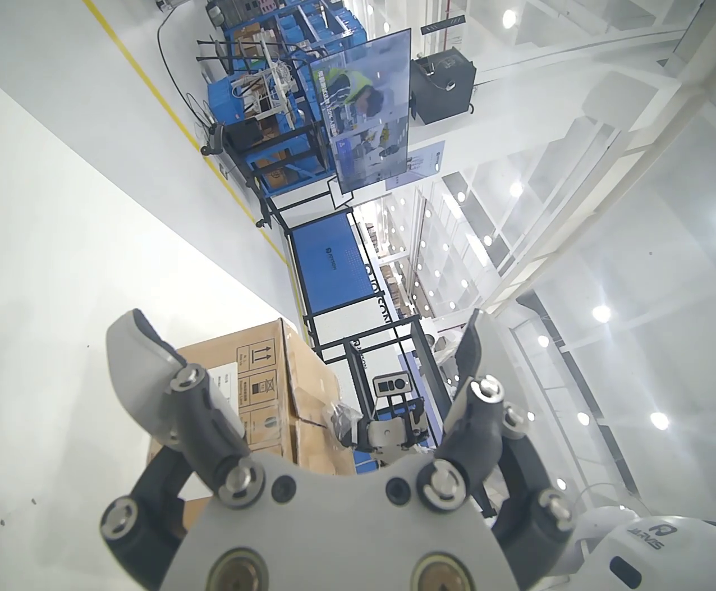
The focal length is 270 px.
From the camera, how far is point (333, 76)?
209 cm, roughly.
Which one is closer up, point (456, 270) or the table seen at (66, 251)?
The table seen at (66, 251), by the look of it.
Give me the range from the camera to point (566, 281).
It's roughly 505 cm from the lens.
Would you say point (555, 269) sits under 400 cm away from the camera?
No.
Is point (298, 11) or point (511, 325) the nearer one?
Going with point (298, 11).
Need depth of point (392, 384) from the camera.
It's about 47 cm away.
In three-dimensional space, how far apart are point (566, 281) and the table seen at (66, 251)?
It's about 636 cm.
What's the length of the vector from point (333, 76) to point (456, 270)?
Around 496 cm, point to point.
